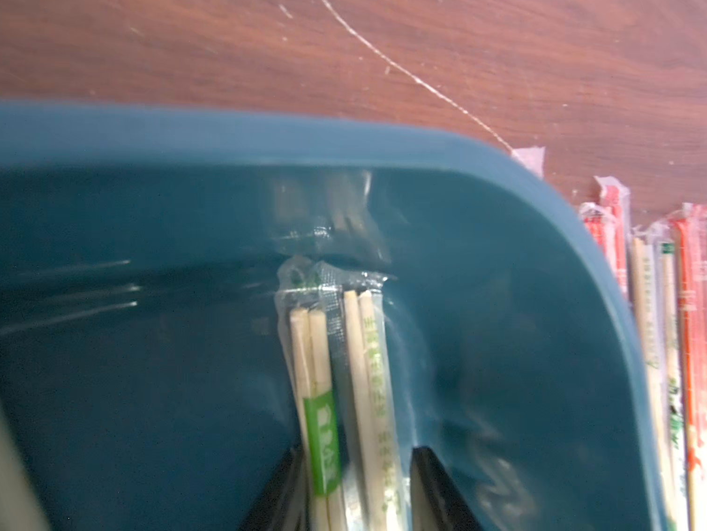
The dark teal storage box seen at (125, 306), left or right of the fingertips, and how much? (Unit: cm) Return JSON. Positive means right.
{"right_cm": -5.9}
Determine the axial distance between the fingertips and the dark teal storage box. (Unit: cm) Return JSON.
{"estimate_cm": 0.6}
